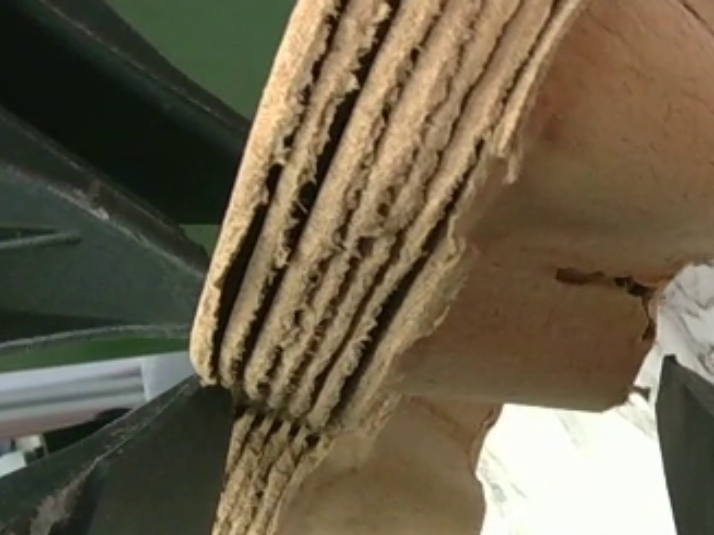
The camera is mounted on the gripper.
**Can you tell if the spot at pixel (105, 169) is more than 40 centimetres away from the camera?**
no

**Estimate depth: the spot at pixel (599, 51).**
It's roughly 9.9 centimetres from the lens.

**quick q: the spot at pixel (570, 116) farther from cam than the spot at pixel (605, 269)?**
no

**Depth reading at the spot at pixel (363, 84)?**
About 9.5 centimetres from the camera.

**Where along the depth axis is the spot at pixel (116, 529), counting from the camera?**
Around 10.4 centimetres.

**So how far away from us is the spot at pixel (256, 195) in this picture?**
Approximately 10.4 centimetres.

